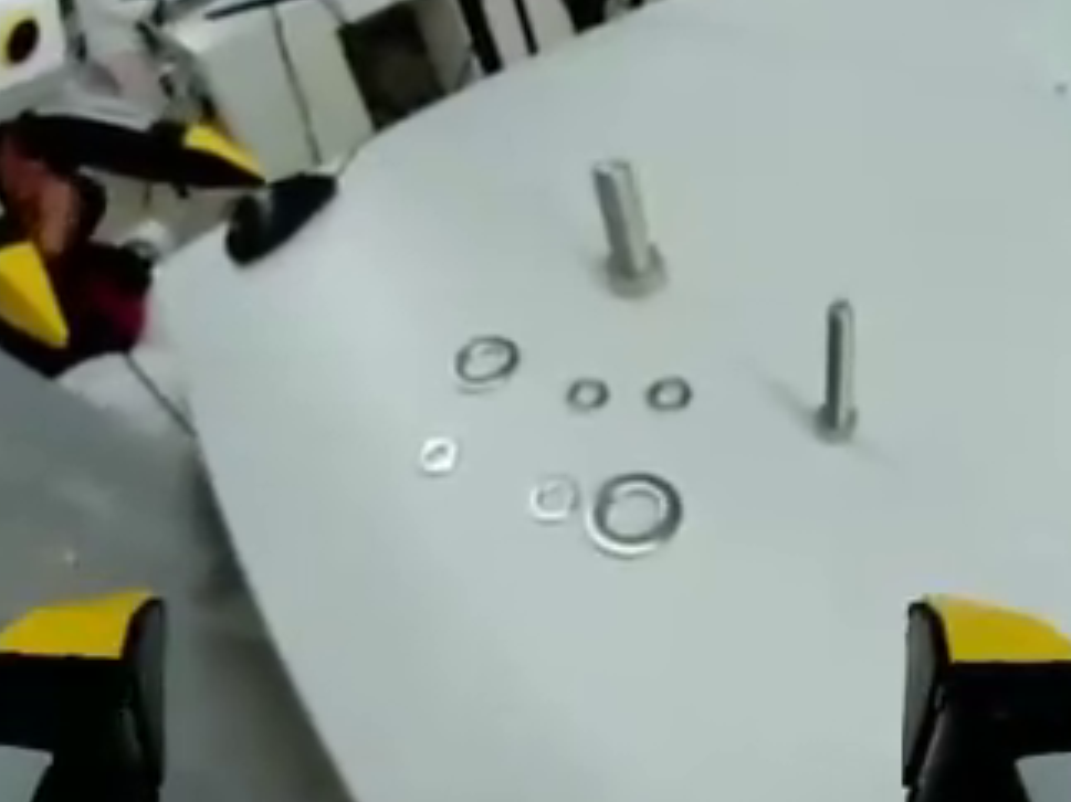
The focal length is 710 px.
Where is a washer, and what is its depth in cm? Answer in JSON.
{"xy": [634, 512], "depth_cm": 24.5}
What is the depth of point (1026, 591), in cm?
16.4
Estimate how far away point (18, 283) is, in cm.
26.1
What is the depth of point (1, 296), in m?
0.263
